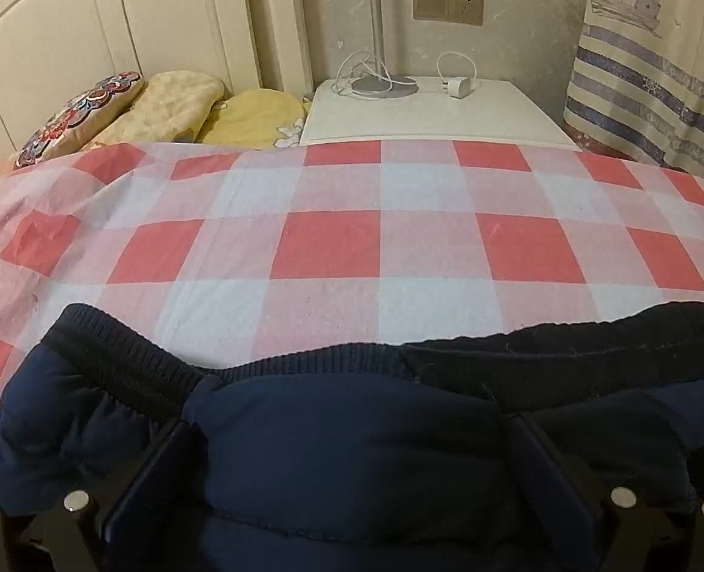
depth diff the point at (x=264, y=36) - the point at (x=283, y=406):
654 millimetres
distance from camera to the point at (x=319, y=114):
714 millimetres
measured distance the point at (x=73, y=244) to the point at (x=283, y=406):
230 millimetres
